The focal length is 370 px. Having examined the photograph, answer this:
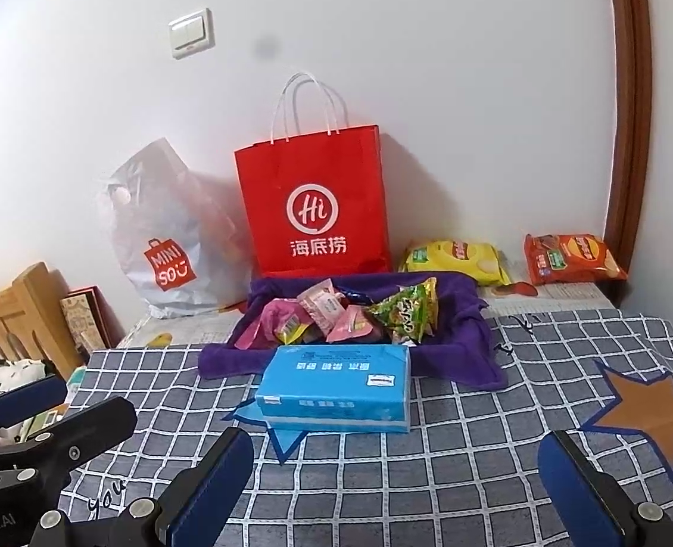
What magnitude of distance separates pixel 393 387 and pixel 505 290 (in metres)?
0.344

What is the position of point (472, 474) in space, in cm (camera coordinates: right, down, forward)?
(12.3, 18.5, 28.6)

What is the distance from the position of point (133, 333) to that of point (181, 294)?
139 mm

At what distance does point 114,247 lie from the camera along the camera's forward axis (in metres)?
0.619

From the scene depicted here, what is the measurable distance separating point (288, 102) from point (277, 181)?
0.536 feet

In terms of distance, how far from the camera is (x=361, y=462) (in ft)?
1.061

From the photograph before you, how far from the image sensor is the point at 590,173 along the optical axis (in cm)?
57.5

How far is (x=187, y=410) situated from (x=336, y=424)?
0.210m

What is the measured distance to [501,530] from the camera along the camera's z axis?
22.2 cm

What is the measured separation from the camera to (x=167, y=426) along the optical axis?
0.403 meters

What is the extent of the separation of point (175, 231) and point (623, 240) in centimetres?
84.0

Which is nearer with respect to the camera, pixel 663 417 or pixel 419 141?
pixel 663 417

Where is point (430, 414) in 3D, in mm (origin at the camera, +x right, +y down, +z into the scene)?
(100, 151, 364)

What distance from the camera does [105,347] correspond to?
2.904 ft

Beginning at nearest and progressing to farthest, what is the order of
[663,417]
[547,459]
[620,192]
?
[547,459], [663,417], [620,192]

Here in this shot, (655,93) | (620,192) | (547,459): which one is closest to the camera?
(547,459)

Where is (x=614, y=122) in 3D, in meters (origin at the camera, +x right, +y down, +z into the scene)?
(0.509, -0.322, 0.516)

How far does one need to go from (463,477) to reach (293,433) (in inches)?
7.38

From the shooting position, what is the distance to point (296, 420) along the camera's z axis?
1.200 ft

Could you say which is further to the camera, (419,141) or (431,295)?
(419,141)

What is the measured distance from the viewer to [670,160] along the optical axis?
0.408 meters

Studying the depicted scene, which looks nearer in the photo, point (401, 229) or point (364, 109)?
point (364, 109)

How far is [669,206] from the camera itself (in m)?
0.432
